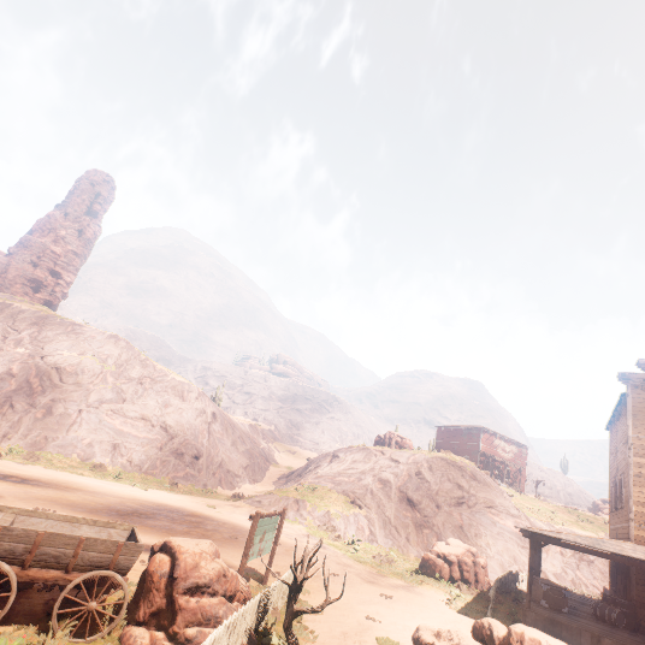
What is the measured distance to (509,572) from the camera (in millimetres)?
23446

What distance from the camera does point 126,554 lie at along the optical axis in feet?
25.0

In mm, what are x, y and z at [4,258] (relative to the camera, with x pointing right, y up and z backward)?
(-46395, 9183, -60184)

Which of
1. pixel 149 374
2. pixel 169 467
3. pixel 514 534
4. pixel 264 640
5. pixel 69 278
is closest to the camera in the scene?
pixel 264 640

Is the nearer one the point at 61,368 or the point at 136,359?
the point at 61,368

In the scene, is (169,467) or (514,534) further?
(169,467)

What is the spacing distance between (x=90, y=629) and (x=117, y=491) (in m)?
18.4

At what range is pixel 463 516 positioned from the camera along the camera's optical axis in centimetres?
2922

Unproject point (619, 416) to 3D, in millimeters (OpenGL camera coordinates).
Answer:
(16827, -5406, -20530)

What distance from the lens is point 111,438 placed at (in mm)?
33598

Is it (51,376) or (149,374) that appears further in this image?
(149,374)

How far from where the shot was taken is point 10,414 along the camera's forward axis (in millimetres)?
31402

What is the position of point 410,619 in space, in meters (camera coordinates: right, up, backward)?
(3.03, -10.12, -12.57)

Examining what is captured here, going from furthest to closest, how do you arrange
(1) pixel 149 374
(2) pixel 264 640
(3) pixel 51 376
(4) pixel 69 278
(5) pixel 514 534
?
1. (4) pixel 69 278
2. (1) pixel 149 374
3. (3) pixel 51 376
4. (5) pixel 514 534
5. (2) pixel 264 640

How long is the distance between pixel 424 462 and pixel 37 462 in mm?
29751

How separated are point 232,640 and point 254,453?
131ft

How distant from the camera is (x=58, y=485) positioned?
69.0ft

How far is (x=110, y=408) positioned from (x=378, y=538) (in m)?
25.6

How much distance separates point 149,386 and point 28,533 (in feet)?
114

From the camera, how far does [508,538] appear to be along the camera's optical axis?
2829cm

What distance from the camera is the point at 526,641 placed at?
6068 mm

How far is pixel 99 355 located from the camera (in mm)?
42715

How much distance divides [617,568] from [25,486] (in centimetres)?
2964
